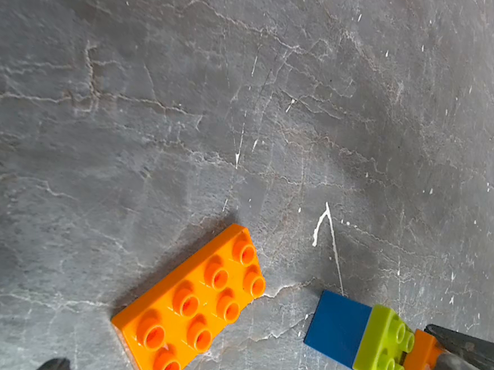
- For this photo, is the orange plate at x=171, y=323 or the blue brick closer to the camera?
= orange plate
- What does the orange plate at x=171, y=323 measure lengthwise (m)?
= 0.062
